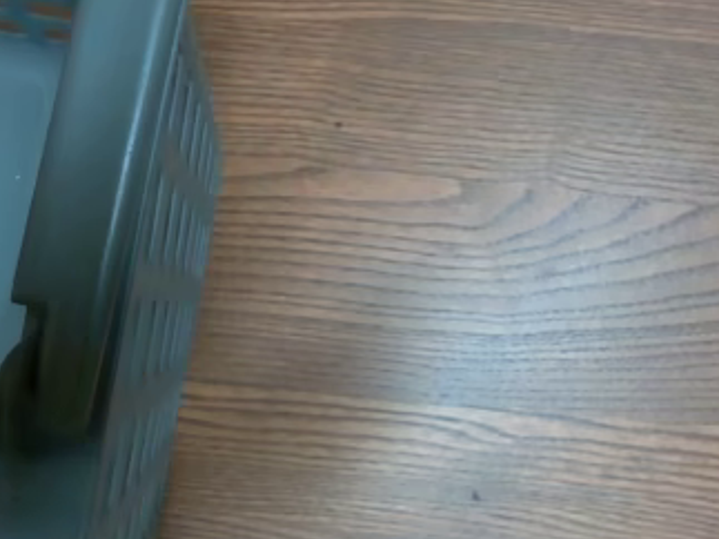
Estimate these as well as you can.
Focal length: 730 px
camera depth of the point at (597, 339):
39 centimetres.
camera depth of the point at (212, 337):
39 centimetres.
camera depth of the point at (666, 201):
40 centimetres.
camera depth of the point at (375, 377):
39 centimetres.
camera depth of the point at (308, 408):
39 centimetres.
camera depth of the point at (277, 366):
39 centimetres.
